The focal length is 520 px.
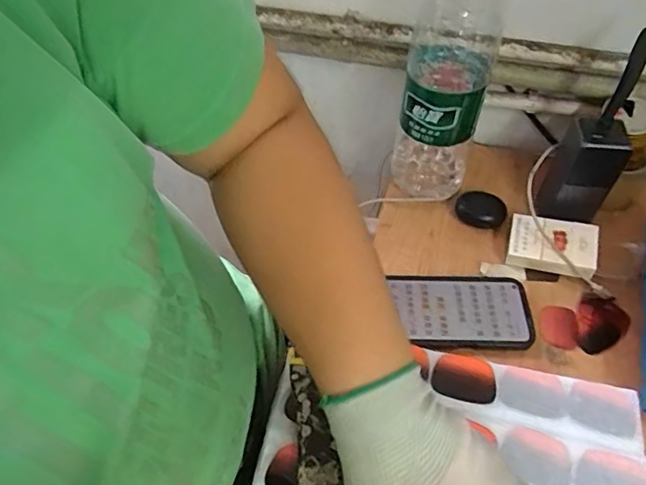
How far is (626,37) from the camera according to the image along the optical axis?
648 mm

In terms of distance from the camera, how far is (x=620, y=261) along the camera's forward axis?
58.6 centimetres

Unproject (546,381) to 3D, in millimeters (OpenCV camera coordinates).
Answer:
(175, 108, 406)

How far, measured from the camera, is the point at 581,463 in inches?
14.57

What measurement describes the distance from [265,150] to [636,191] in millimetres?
498

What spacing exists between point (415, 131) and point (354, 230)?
0.923 ft

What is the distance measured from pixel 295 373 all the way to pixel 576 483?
0.212 meters

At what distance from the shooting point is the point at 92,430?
270 mm

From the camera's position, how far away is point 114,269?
0.855ft

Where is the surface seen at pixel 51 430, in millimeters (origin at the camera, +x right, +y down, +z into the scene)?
(-137, 95, 261)

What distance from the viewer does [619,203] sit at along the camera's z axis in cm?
63.3

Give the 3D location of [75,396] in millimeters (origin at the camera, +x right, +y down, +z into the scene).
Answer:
(-127, 79, 266)

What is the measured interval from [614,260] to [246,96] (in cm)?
48.7

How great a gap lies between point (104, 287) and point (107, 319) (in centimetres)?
1.9

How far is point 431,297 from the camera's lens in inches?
21.61

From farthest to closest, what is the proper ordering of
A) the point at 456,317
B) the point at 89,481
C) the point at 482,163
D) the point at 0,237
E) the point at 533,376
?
1. the point at 482,163
2. the point at 456,317
3. the point at 533,376
4. the point at 89,481
5. the point at 0,237

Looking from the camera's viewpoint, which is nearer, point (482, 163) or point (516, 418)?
point (516, 418)

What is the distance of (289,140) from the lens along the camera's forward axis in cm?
33.4

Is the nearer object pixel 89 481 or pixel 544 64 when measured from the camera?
pixel 89 481

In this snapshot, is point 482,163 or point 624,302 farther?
point 482,163

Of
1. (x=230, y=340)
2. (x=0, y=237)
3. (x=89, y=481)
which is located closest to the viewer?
(x=0, y=237)

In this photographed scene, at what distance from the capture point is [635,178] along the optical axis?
609 millimetres

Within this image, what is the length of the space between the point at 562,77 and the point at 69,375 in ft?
1.939
